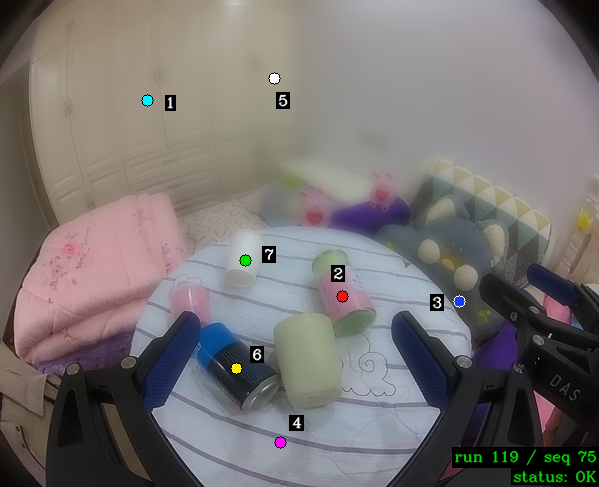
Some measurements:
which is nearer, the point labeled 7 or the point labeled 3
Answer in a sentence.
The point labeled 7 sits closer.
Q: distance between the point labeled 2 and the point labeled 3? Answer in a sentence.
It's about 0.639 m.
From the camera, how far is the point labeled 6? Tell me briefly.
Close to 0.225 m.
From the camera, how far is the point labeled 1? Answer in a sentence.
The camera is 1.208 m from the point labeled 1.
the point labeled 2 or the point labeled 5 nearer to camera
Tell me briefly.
Closer: the point labeled 2
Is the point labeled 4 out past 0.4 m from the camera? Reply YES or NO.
NO
